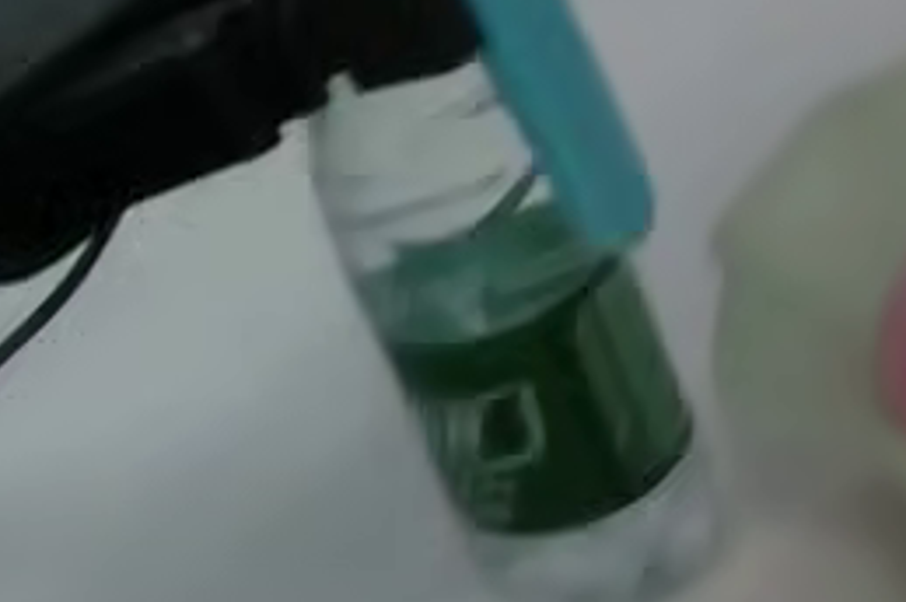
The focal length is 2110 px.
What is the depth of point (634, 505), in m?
0.459
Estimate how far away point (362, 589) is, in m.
0.521
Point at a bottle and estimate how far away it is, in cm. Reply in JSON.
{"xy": [515, 330], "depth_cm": 43.9}
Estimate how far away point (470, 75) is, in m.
0.432
